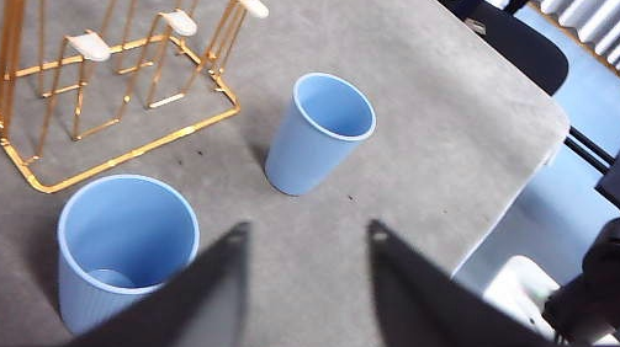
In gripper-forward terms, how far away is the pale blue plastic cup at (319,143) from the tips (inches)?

13.4

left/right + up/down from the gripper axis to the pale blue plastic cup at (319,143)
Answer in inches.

right 0.4; down 4.5

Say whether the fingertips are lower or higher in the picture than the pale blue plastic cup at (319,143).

lower

